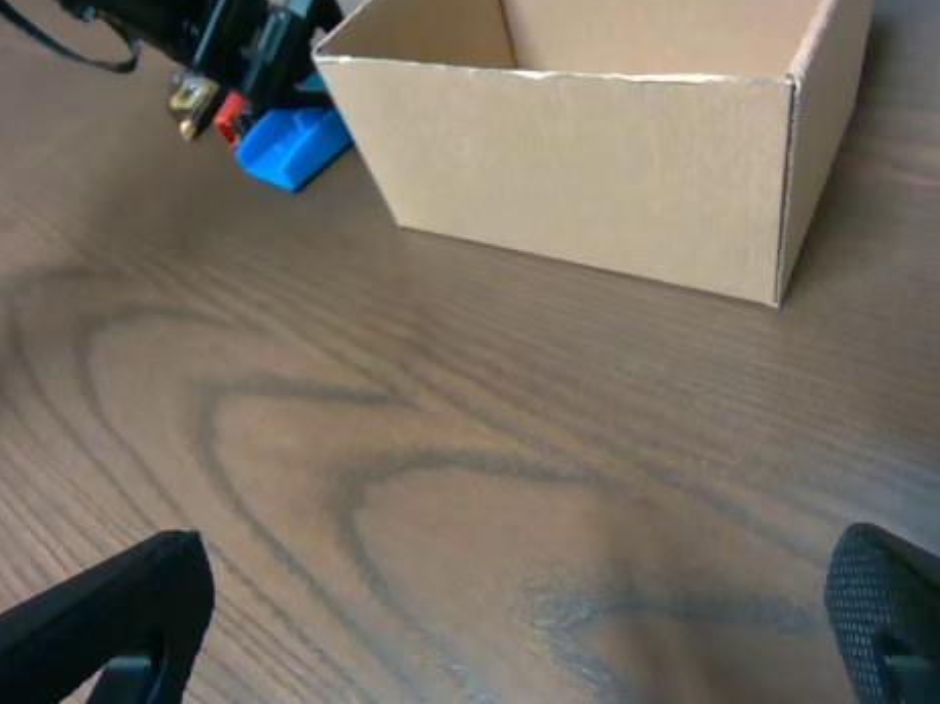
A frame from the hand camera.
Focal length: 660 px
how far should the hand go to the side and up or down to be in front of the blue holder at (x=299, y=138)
0.126m to the left, 0.017m up
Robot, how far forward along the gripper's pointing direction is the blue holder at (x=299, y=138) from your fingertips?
approx. 0.322m
